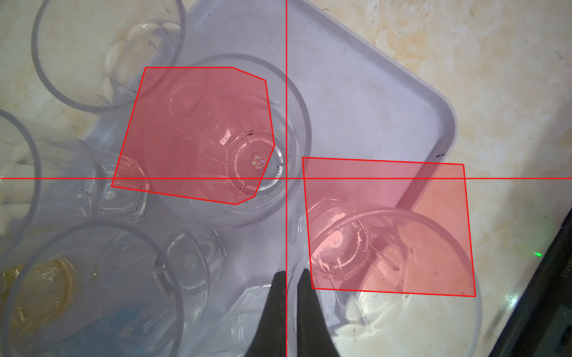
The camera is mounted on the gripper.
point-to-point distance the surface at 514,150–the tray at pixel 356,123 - 148mm
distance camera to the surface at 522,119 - 188mm
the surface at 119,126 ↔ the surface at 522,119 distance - 385mm
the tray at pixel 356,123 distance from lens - 188mm
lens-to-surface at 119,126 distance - 193mm
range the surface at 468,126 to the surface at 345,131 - 117mm
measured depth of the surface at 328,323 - 107mm
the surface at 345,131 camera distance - 188mm
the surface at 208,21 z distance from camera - 204mm
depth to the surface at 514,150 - 185mm
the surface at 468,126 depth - 189mm
